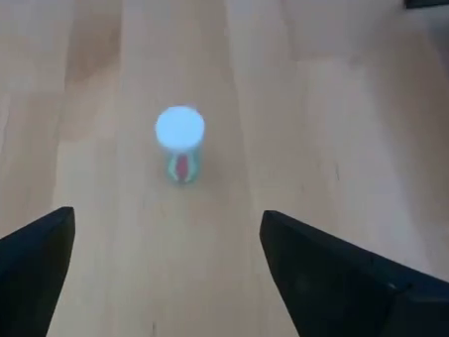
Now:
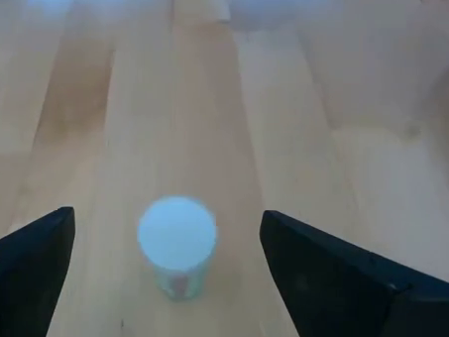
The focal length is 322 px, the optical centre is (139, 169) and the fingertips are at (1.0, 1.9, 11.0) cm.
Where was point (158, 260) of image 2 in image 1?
[167, 143]
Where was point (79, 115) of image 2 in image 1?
[99, 60]
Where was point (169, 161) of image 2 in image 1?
[171, 90]
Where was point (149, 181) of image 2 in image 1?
[157, 103]
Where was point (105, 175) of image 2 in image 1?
[123, 107]
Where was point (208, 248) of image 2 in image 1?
[200, 137]
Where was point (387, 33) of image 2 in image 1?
out of view
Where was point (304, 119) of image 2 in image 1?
[275, 53]
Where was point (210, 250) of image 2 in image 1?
[202, 136]
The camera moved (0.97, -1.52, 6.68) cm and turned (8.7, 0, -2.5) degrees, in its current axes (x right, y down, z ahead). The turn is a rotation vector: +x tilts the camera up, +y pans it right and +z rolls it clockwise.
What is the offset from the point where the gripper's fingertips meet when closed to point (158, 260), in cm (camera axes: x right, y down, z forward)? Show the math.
Match in image 1: (167, 143)
Lens distortion: small
With the camera's turn undone = (167, 143) rotated by (-8.7, 0, 2.5) degrees = (167, 193)
Parallax in y = 193 - 260 = -67 px
Pixels from centre = 193 - 169 = 24 px
Depth = (focal length * move down - pixels from centre * move ahead) / parallax = (322 * (-1.52) - 24 * 6.68) / (-67) = (-489.44 - 160.32) / (-67) = -649.76 / (-67) = 9.7 cm
Right of the camera = (x - centre x) * depth / focal length = (158 - 139) * 9.7 / 322 = 0.6 cm
Down from the camera = (y - centre y) * depth / focal length = (260 - 169) * 9.7 / 322 = 2.7 cm
Offset = (right, down, depth) - fingertips = (0.6, 2.7, 9.7) - (1.0, 1.9, 11.0) = (-0.4, 0.8, -1.3) cm
Between the fingers? yes
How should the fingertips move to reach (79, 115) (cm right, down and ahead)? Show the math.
Match in image 1: (99, 60)
Lens distortion: small
With the camera's turn undone = (99, 60) rotated by (-8.7, 0, 2.5) degrees = (104, 111)
Parallax in x = 104 - 79 = 25 px
Pixels from centre = 104 - 139 = -35 px
Depth = (focal length * move right - pixels from centre * move ahead) / parallax = (322 * 0.97 - (-35) * 6.68) / 25 = (312.34 - (-233.8)) / 25 = 546.14 / 25 = 21.8 cm
Right of the camera = (x - centre x) * depth / focal length = (79 - 139) * 21.8 / 322 = -4.1 cm
Down from the camera = (y - centre y) * depth / focal length = (115 - 169) * 21.8 / 322 = -3.7 cm
Offset = (right, down, depth) - fingertips = (-4.1, -3.7, 21.8) - (1.0, 1.9, 11.0) = (-5.1, -5.6, 10.8) cm
Between the fingers? no
